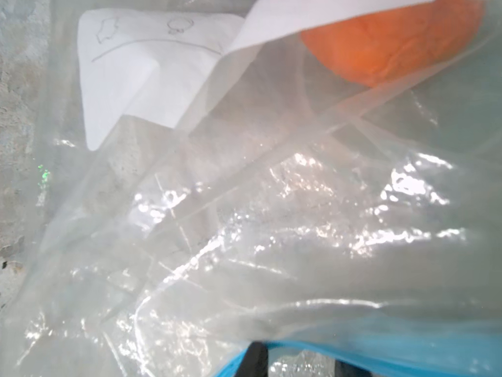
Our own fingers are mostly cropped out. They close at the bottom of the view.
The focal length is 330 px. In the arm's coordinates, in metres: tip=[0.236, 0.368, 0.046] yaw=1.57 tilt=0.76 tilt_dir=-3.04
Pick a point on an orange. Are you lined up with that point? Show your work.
Orange: at (372, 48)
Where the gripper would land if it went straight down: (305, 334)
Error right in the picture ≈ 0.025 m
Error up in the picture ≈ 0.089 m
Picture right, in the arm's axes = (cos(yaw), sin(yaw)) = (cos(1.57), sin(1.57)) = (0.001, 1.000)
Picture up, in the arm's axes = (-sin(yaw), cos(yaw)) = (-1.000, 0.001)
Move = error right × picture right + error up × picture up = 0.025 × (0.001, 1.000) + 0.089 × (-1.000, 0.001) = (-0.089, 0.025) m
Goal = tip + move = (0.236, 0.368) + (-0.089, 0.025) = (0.147, 0.393) m
Length of the move = √((-0.089)² + 0.025²) = 0.092 m
Lined up (within 0.02 m)? 0.092 ≥ 0.02, so no
